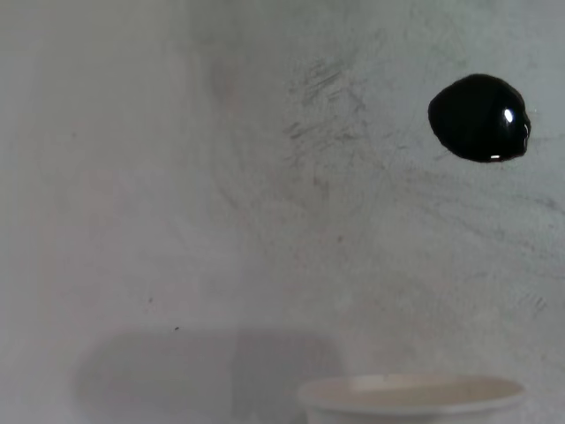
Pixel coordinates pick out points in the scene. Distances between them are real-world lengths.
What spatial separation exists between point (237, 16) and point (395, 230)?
138 millimetres

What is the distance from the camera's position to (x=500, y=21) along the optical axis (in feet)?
0.848

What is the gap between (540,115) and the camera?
0.800ft

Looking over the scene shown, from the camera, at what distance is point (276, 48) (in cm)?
27.1

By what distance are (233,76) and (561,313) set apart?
183 millimetres

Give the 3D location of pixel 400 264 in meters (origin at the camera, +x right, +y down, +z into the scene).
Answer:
(0.054, 0.022, 0.236)

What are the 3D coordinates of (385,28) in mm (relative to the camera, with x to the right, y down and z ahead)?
(53, -91, 266)

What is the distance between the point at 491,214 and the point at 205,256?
12.9 cm

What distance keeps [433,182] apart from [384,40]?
0.076m

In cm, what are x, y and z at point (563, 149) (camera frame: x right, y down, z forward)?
(12.6, -2.9, 23.9)

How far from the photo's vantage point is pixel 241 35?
27.6 cm

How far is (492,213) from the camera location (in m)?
0.236

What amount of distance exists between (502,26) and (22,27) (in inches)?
9.90

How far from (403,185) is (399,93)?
4.6 cm

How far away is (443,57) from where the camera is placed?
258mm

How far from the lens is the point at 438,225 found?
0.781 feet

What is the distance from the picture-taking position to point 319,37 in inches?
10.61

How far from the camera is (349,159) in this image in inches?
9.89
